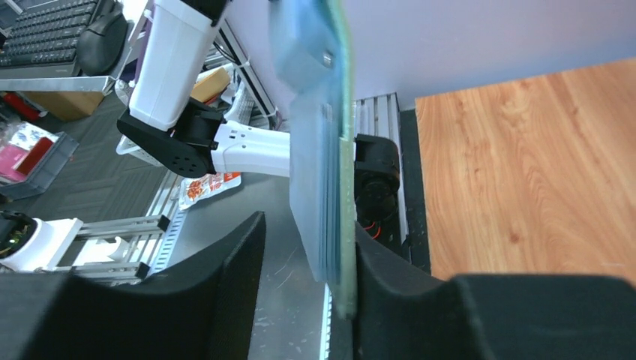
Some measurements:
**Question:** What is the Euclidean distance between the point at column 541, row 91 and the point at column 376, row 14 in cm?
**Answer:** 33.8

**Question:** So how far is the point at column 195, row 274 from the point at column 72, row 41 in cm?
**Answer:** 55.8

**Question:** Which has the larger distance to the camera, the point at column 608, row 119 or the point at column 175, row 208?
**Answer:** point at column 175, row 208

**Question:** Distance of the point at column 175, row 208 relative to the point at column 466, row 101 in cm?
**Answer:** 66.1

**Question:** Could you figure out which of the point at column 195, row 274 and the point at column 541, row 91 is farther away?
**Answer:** point at column 541, row 91

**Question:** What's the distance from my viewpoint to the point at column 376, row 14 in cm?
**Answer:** 59.9

